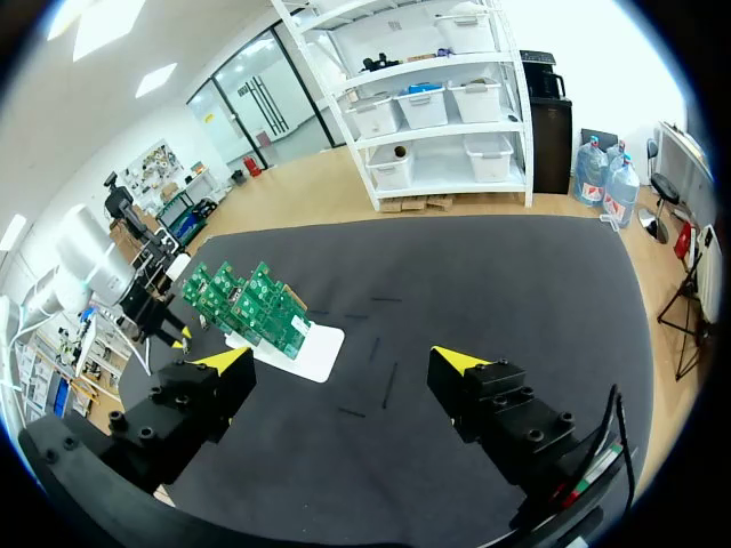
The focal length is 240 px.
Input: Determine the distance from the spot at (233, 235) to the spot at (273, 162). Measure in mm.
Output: 3929 mm
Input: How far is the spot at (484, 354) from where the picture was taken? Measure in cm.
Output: 22.5 cm
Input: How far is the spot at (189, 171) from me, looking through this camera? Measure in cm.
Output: 365.2 cm
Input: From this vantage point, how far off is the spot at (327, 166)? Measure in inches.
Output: 114.8 in
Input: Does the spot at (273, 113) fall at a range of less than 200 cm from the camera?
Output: no
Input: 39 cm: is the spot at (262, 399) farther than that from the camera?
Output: no
